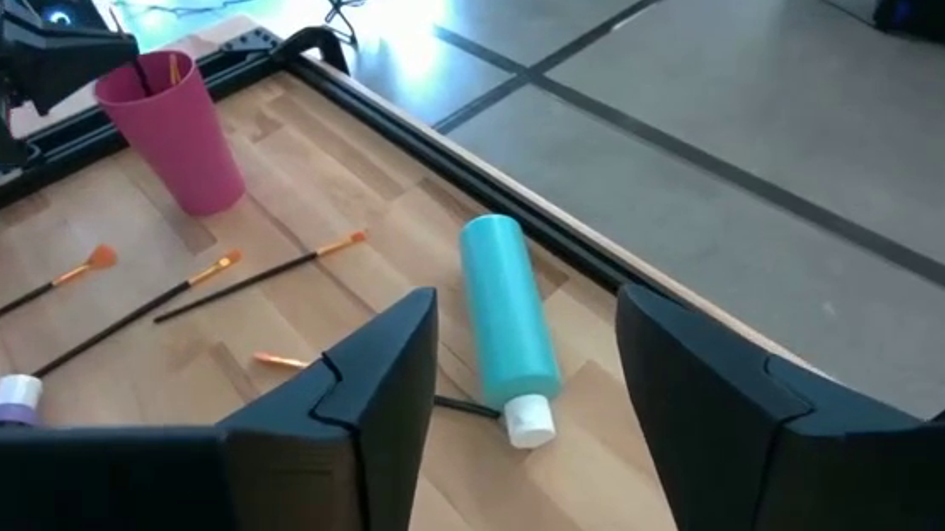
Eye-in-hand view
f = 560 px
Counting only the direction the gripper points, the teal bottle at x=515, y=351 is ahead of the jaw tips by 19 centimetres.
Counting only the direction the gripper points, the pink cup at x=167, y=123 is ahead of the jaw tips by 33 centimetres.
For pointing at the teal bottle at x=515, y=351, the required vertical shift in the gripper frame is down.
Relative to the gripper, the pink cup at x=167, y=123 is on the left.
